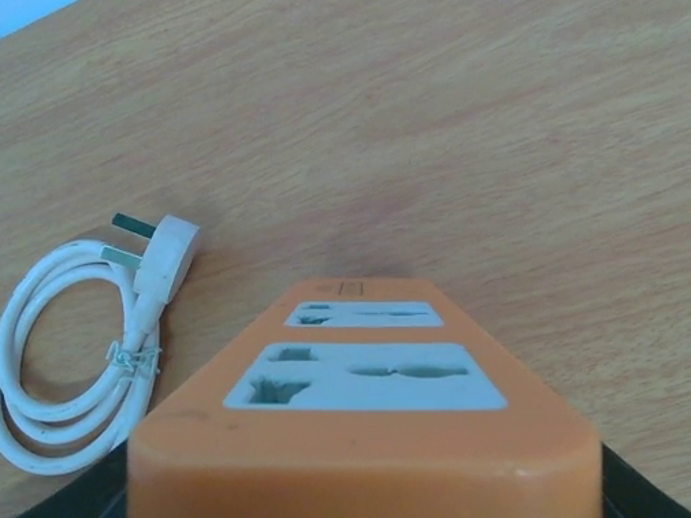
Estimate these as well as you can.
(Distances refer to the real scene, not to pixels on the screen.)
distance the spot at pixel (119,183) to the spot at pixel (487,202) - 19.4 centimetres
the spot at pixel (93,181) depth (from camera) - 29.5 centimetres
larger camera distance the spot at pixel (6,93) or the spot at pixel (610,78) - The spot at pixel (6,93)
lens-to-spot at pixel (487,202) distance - 21.5 centimetres
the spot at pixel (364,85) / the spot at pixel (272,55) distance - 6.0 centimetres
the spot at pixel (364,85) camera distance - 25.4 centimetres
